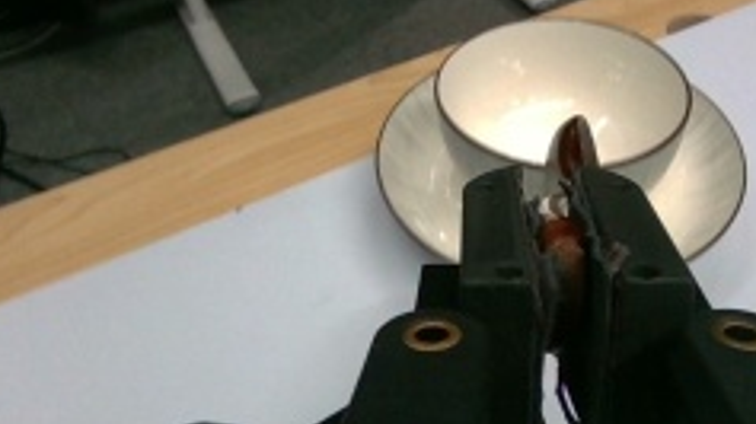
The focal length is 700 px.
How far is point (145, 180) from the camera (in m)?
0.41
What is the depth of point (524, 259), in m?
0.09
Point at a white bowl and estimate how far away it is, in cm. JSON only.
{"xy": [543, 68], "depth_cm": 35.5}
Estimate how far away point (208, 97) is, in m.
1.48
